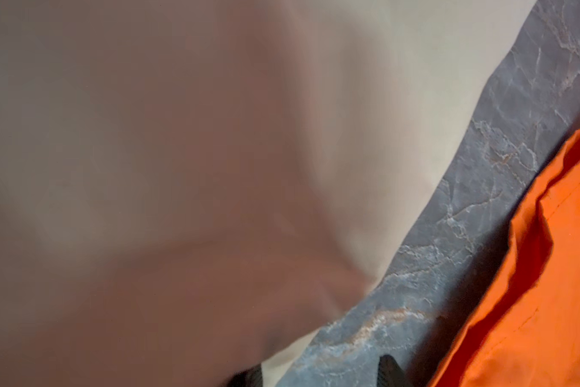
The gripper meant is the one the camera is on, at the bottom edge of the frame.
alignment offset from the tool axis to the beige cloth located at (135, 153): 4.8 centimetres to the left, 6.5 centimetres up
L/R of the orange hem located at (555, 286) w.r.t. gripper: right
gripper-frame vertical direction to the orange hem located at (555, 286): down
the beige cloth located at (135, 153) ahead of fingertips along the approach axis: 1.4 centimetres
